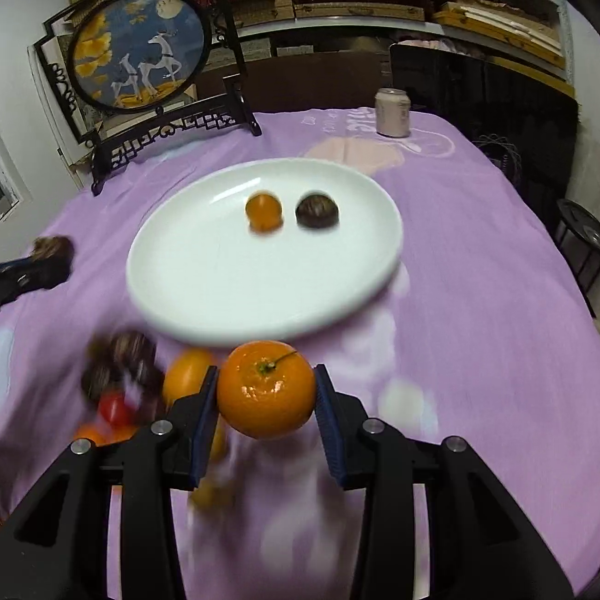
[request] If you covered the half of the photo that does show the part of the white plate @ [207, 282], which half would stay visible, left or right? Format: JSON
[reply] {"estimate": "right"}
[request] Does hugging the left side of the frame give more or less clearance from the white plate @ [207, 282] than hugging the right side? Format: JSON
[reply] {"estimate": "less"}
